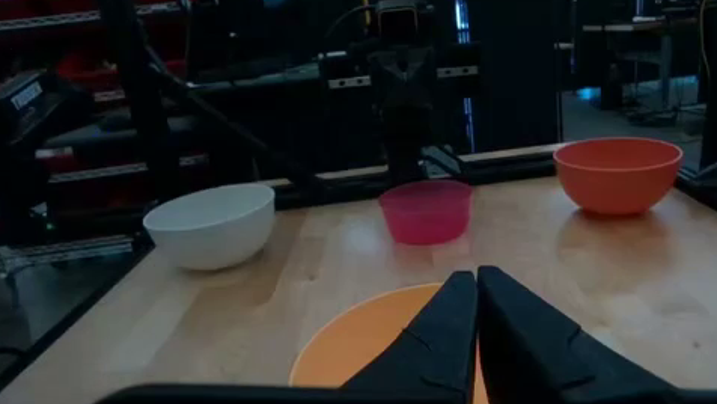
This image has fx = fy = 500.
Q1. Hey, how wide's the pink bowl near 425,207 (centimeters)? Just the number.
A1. 10

